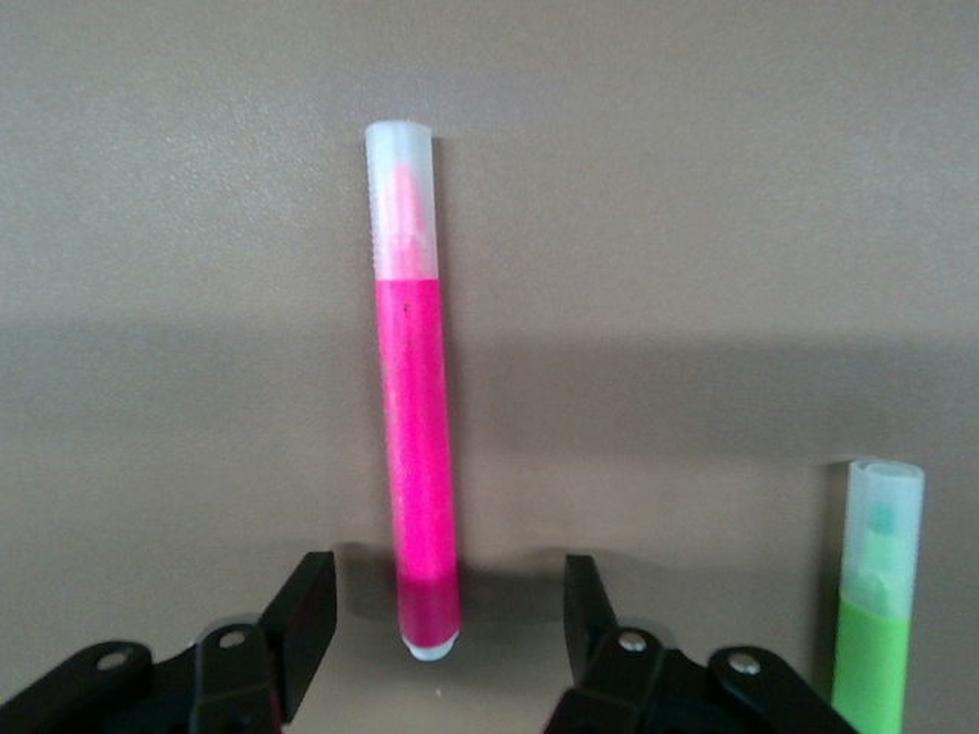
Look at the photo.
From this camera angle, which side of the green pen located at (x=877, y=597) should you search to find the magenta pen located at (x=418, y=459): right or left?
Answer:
Left.
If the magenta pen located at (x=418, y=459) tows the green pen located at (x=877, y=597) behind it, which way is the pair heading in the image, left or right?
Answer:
Left.
